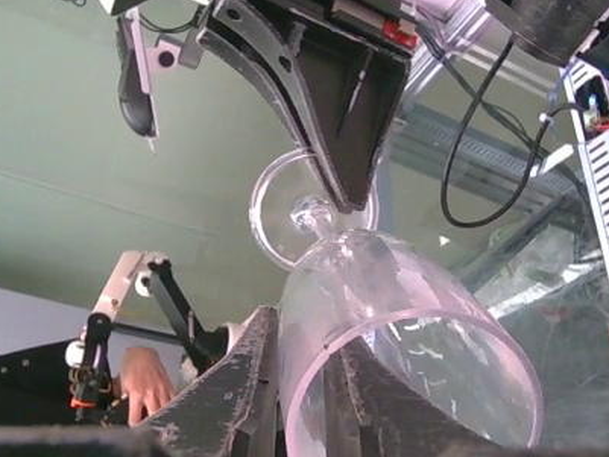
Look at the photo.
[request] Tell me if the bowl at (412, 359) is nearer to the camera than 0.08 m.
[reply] Nope
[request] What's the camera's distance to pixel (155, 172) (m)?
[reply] 1.61 m
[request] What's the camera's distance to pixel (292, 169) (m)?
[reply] 0.31 m
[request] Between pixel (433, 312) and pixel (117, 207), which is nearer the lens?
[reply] Pixel (433, 312)
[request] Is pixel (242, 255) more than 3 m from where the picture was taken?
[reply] Nope
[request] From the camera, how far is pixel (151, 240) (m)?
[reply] 1.77 m
